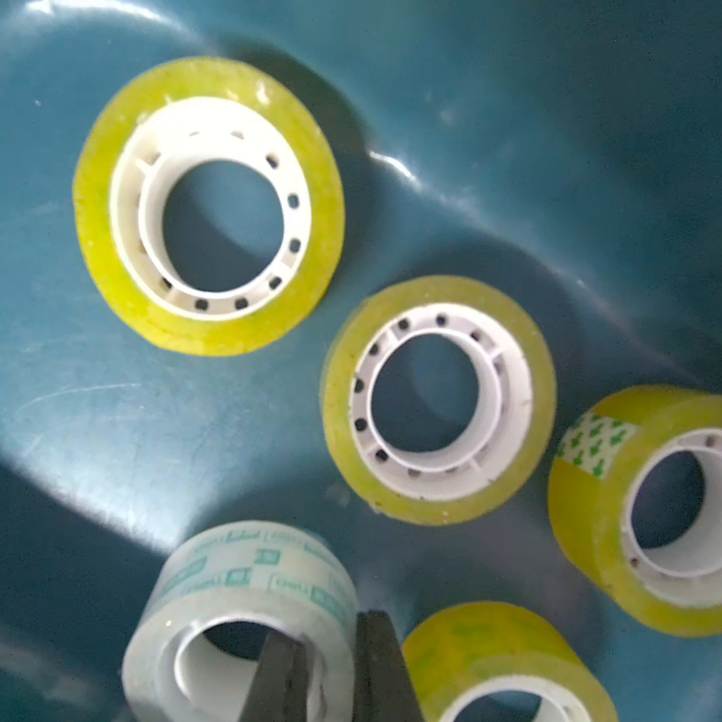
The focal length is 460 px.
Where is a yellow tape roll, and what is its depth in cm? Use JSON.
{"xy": [694, 587], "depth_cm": 9.7}
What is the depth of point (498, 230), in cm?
9.8
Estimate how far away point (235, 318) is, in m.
0.087
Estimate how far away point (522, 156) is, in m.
0.093
